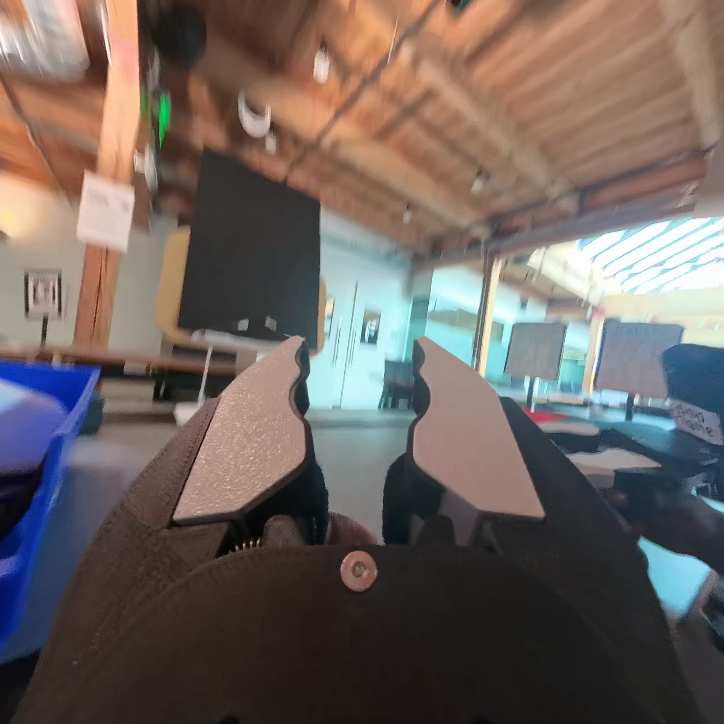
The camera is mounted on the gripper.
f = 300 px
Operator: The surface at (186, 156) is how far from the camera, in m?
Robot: ~4.434 m.
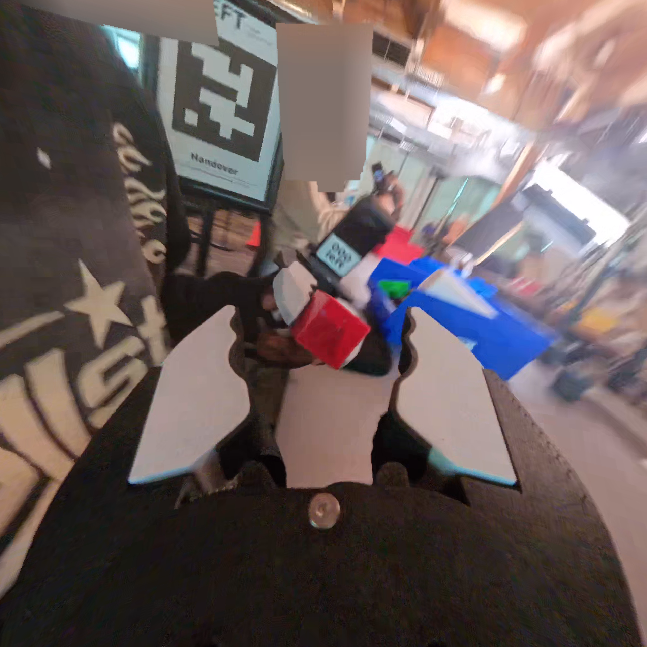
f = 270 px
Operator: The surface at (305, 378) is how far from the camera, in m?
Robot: ~0.304 m.
